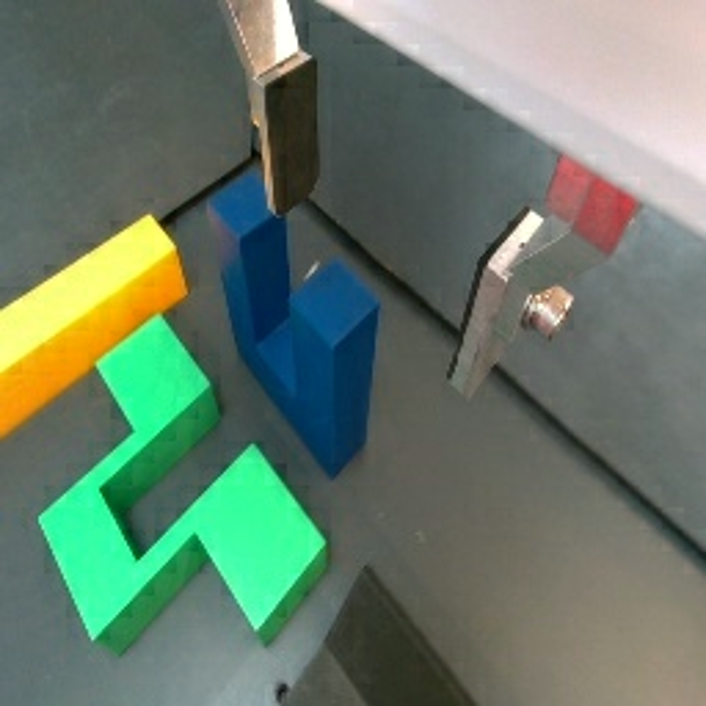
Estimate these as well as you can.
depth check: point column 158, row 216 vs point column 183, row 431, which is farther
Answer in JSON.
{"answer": "point column 158, row 216"}
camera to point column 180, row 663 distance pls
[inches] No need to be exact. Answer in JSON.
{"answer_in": 9}
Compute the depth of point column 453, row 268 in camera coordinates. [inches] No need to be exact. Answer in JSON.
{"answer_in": 12}
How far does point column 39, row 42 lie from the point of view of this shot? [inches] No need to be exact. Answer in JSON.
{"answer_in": 12}
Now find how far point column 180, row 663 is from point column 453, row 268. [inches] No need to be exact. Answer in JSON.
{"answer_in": 10}
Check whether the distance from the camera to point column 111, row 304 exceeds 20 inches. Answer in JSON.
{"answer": false}
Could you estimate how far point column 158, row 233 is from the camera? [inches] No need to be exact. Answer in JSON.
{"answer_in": 12}
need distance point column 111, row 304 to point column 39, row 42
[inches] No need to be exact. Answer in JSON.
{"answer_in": 6}
